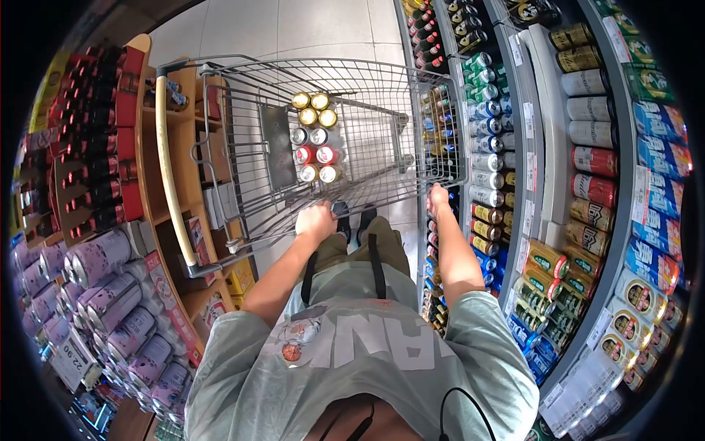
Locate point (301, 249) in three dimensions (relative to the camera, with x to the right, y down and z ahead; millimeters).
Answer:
(-118, 46, 491)

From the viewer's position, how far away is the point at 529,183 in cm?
47.8

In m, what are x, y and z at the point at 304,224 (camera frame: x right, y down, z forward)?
(-0.122, -0.009, 0.538)

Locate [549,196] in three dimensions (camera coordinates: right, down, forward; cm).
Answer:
(57.6, -9.3, 47.2)

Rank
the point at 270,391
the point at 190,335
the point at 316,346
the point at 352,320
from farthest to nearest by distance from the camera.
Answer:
the point at 190,335 → the point at 352,320 → the point at 316,346 → the point at 270,391

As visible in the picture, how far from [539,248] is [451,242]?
321 mm

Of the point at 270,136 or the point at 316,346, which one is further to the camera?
the point at 270,136

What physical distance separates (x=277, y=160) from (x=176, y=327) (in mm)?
700

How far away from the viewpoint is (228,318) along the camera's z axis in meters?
0.320

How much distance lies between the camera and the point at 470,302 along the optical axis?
32.2 cm

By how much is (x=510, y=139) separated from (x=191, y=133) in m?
1.316

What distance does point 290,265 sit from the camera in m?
0.456

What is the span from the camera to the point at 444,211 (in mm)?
538

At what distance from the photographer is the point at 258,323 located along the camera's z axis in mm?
328

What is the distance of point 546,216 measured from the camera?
0.495 metres

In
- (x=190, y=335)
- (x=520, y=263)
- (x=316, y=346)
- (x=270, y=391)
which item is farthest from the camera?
(x=190, y=335)

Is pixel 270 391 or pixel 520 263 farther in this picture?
pixel 520 263

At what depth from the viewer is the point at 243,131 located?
116.7 centimetres

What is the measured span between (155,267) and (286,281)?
0.533 m

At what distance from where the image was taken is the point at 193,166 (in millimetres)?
793

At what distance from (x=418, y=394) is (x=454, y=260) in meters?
0.303

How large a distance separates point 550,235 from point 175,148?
148.5cm
